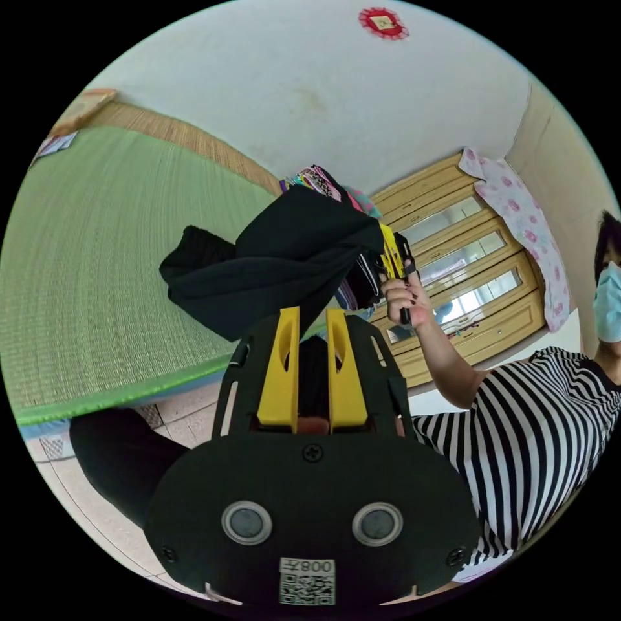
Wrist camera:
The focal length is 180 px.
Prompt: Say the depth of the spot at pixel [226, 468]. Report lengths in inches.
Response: 1.6 in

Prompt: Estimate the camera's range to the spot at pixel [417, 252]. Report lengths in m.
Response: 1.743 m

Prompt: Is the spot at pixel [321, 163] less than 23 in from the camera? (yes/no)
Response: No

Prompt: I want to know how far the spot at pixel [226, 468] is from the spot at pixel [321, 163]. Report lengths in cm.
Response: 175.4 cm

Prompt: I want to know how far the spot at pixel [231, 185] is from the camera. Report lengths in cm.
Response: 63.3 cm

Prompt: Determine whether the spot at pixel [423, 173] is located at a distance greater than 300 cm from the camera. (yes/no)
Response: No

